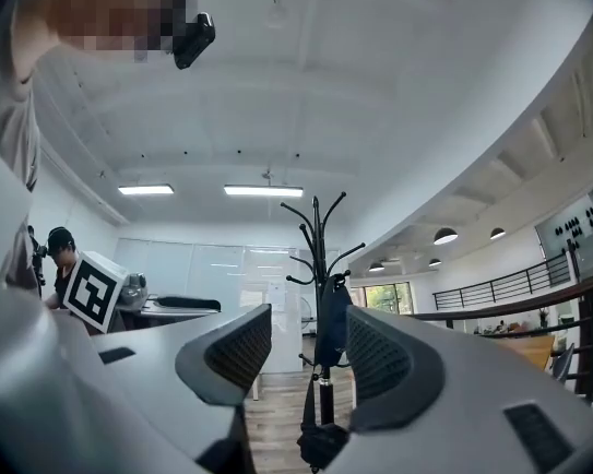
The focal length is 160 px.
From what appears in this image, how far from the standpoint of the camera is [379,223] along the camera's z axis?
2388mm

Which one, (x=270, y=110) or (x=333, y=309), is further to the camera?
(x=270, y=110)

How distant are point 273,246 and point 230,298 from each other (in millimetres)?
1290

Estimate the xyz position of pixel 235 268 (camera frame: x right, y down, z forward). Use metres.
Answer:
(-1.178, 0.604, 3.085)

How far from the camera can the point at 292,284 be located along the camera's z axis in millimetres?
3079

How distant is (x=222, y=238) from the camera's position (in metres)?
3.29

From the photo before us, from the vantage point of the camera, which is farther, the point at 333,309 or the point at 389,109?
the point at 389,109

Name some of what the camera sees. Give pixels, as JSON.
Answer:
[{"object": "bag", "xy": [332, 320]}]

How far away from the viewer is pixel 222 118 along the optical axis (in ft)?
6.82

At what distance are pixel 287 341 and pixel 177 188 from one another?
12.384 feet

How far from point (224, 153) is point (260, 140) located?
74.1 cm

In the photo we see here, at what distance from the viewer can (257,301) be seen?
9.470 ft

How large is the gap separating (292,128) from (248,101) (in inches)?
30.52

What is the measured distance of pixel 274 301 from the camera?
292.6 centimetres

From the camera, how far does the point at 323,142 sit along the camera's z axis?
2.52 m

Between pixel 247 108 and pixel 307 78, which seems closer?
pixel 307 78

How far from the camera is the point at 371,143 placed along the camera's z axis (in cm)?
246.6

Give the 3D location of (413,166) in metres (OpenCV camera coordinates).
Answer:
(1.440, -0.863, 1.665)
